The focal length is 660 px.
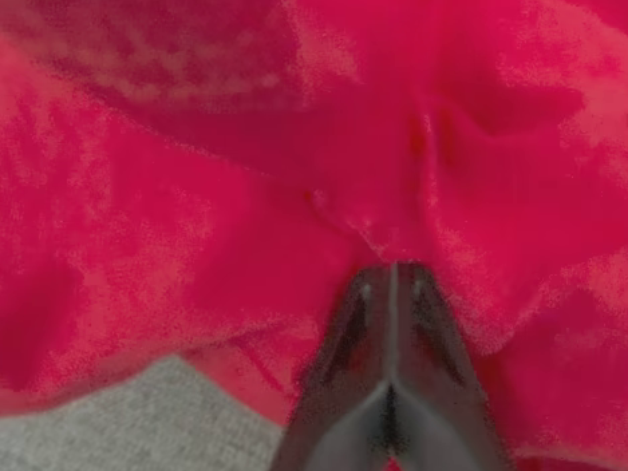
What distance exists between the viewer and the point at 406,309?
0.299 ft

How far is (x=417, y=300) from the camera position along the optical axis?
0.094 meters

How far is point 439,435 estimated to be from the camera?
0.071m

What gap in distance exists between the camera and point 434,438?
0.071 m
